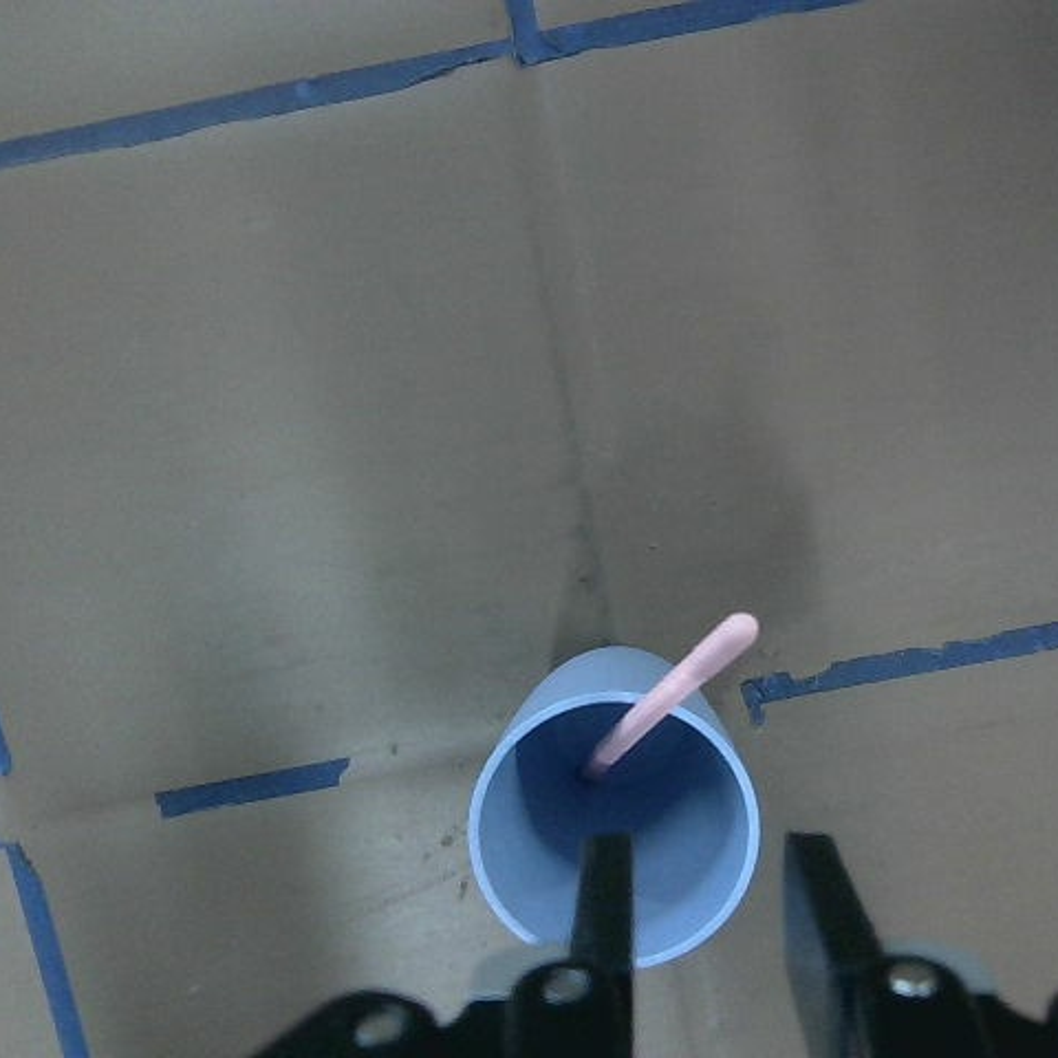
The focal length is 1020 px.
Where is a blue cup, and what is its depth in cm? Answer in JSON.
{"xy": [679, 792], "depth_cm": 36.2}
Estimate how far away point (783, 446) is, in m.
0.367
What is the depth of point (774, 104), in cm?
35.2
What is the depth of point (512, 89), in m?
0.350
